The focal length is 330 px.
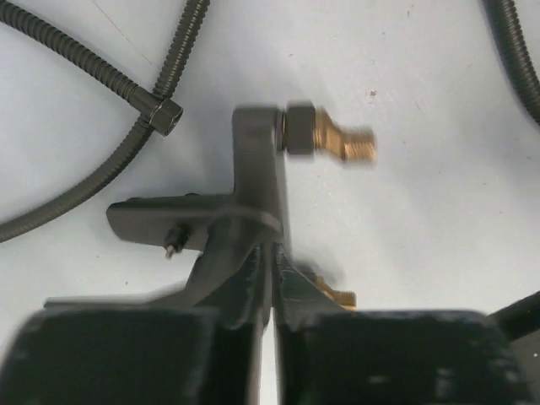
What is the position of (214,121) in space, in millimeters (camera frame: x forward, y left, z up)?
(247, 44, 62)

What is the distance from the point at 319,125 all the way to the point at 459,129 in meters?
0.155

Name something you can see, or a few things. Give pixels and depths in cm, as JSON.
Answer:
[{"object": "fitting", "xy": [257, 169], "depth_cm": 17.8}]

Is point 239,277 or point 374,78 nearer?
point 239,277

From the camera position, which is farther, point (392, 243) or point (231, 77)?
point (392, 243)

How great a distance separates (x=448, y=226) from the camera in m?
0.287

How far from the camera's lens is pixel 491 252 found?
29.8cm

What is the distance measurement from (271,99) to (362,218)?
123 millimetres

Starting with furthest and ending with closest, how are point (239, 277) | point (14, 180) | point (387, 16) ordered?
point (14, 180) → point (387, 16) → point (239, 277)

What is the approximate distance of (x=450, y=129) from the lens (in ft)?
0.850

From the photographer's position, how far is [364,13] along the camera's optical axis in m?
0.228

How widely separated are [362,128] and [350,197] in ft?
0.185

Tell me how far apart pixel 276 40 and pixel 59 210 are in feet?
0.672

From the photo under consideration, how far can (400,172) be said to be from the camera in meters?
0.268

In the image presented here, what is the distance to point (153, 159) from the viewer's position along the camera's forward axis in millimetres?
252

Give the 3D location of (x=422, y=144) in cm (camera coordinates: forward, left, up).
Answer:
(26.2, -11.9, 4.8)

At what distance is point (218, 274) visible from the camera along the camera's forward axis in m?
0.167

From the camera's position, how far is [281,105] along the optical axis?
9.68 inches
